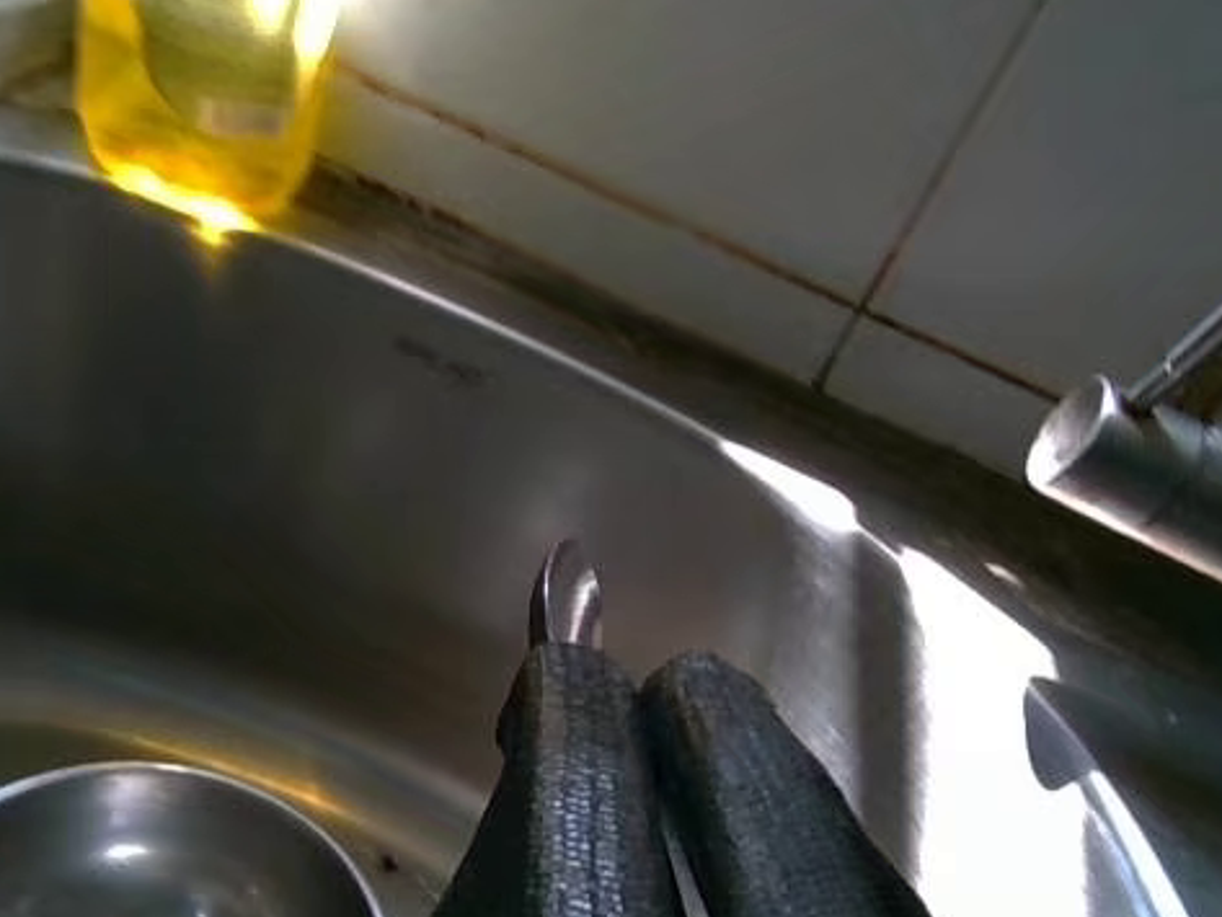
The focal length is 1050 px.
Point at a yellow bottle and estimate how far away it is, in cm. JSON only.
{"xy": [200, 76], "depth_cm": 29.7}
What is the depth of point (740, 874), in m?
0.068
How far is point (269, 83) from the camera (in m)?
0.305
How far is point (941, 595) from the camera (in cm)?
31.0
